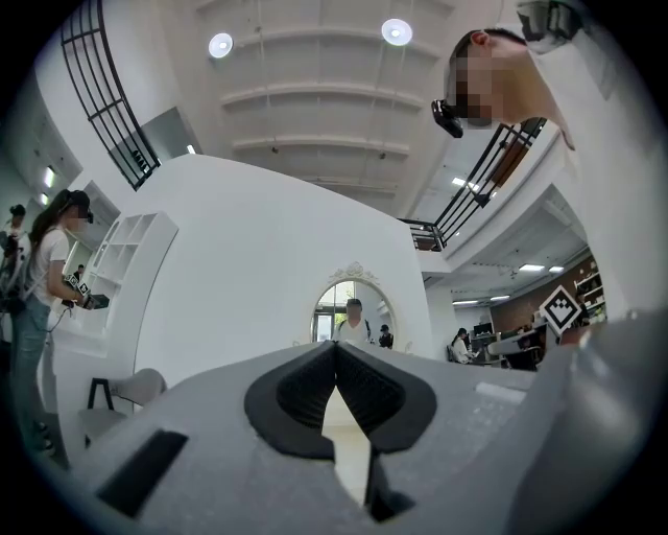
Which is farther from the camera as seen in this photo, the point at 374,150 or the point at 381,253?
the point at 374,150

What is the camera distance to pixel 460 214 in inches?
103.59

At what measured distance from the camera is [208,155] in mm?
3018

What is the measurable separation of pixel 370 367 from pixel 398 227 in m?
1.226

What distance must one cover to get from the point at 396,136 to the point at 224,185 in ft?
15.504

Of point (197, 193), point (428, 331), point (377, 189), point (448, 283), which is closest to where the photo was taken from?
point (428, 331)

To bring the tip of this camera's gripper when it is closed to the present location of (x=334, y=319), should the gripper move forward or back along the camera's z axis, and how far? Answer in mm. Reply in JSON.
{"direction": "forward", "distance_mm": 698}

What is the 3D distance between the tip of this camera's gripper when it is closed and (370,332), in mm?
772

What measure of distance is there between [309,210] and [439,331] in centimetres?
428.2

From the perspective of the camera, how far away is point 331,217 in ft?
3.658

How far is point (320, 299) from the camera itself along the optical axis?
835mm

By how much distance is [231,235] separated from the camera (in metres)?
1.000

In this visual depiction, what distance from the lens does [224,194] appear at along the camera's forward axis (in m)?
1.207

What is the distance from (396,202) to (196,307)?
20.631 feet

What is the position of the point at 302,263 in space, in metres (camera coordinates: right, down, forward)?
(-0.192, -0.002, 0.926)

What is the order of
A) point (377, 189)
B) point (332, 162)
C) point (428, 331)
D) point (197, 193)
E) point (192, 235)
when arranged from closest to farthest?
point (428, 331)
point (192, 235)
point (197, 193)
point (332, 162)
point (377, 189)

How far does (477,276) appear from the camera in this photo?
128.67 inches

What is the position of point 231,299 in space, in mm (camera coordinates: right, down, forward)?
(-595, 204, 802)

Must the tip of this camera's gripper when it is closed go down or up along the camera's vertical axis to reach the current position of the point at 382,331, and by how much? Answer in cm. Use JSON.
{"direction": "down", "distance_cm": 31.2}

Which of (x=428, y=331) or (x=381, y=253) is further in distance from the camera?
(x=381, y=253)

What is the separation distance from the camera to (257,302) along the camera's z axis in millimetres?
804

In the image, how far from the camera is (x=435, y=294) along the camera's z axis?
390.5 centimetres

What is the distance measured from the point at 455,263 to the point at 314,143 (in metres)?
4.701

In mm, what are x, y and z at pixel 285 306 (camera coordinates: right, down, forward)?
(-261, 228, 803)

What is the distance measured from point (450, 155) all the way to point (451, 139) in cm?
114.1

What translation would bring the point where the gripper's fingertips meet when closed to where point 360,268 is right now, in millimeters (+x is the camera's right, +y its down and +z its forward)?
(145, -30, 796)

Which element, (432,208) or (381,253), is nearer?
(381,253)
